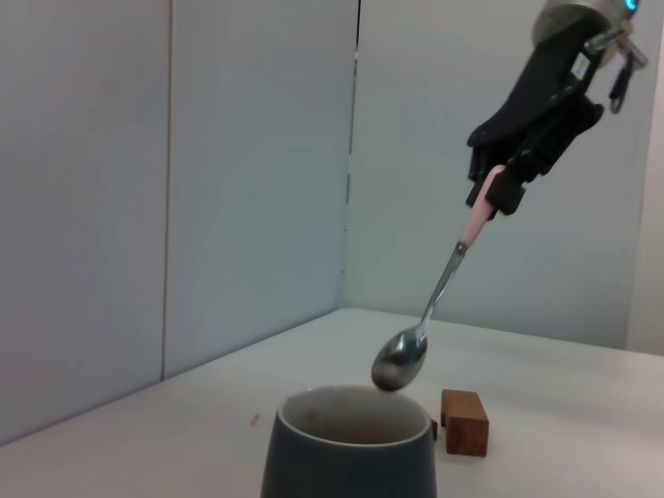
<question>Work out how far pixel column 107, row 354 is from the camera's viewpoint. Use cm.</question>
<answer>53.8</answer>
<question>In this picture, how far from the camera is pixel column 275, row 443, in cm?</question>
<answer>31.3</answer>
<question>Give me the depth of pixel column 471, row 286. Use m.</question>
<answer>0.886</answer>
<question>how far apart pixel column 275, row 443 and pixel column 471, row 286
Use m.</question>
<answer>0.618</answer>
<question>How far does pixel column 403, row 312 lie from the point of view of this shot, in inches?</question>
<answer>36.4</answer>
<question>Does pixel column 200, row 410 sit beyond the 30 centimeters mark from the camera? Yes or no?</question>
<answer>yes</answer>
